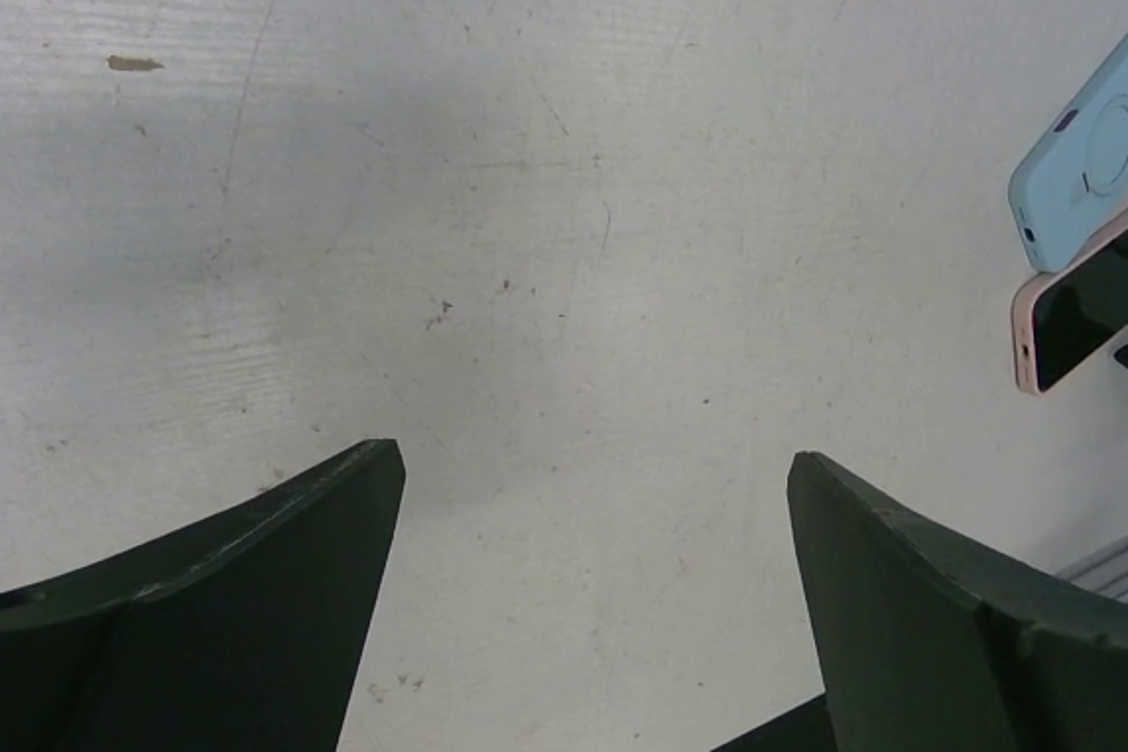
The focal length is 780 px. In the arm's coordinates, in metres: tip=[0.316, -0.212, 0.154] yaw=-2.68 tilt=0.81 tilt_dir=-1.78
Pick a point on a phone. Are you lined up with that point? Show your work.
Phone: pixel (1087, 308)
Where the gripper would land if lowered straight down: (385, 325)
Offset right in the picture ≈ 0.428 m
Offset up in the picture ≈ -0.034 m (measured parallel to the ground, though from here the point appears above the landing spot)
Picture right, in the arm's axes = (cos(yaw), sin(yaw)) = (cos(-2.68), sin(-2.68)) = (-0.895, -0.445)
Picture up, in the arm's axes = (-sin(yaw), cos(yaw)) = (0.445, -0.895)
Move = offset right · picture right + offset up · picture up = 0.428 · (-0.895, -0.445) + (-0.034) · (0.445, -0.895) = (-0.398, -0.160) m
New position = tip + move = (0.316, -0.212) + (-0.398, -0.160) = (-0.082, -0.372) m
Distance to move = √((-0.398)² + (-0.160)²) = 0.429 m
Lined up (within 0.02 m)? 0.429 ≥ 0.02, so no
